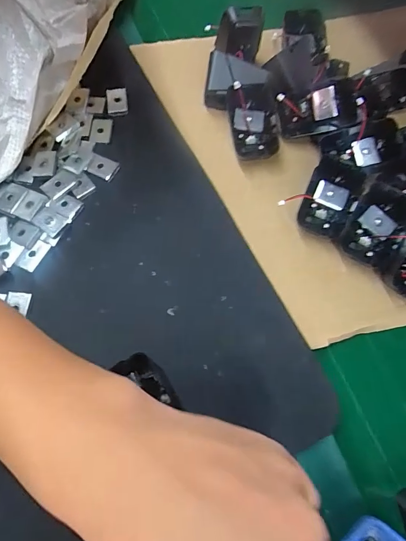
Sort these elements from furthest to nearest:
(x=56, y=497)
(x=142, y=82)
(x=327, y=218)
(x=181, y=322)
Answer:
1. (x=142, y=82)
2. (x=327, y=218)
3. (x=181, y=322)
4. (x=56, y=497)

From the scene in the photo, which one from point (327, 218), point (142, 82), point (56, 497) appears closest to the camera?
point (56, 497)

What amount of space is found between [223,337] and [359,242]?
0.484 ft

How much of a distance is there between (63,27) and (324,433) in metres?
0.372

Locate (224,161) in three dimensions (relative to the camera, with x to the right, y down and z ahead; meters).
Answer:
(0.021, -0.107, 0.369)

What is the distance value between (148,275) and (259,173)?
149 mm

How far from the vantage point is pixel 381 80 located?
38.3cm

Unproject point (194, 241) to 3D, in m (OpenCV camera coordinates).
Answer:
(-0.007, -0.025, 0.324)

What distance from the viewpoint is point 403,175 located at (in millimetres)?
364

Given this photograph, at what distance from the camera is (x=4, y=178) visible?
340mm

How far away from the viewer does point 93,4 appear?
1.035 feet

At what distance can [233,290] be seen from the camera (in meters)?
0.311

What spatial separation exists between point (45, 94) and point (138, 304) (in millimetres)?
208

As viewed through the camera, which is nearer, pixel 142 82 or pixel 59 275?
pixel 59 275

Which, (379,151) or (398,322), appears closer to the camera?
(398,322)

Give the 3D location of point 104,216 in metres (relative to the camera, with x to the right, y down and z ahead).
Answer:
(-0.087, -0.048, 0.334)

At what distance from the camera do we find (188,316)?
12.00 inches

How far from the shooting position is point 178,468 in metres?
0.142

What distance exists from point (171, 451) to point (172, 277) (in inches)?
7.14

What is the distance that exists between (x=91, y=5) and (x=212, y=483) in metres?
0.359

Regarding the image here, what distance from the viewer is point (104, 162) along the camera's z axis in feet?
1.155

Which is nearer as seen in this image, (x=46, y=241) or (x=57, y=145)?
(x=46, y=241)

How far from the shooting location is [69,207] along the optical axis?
1.100 feet
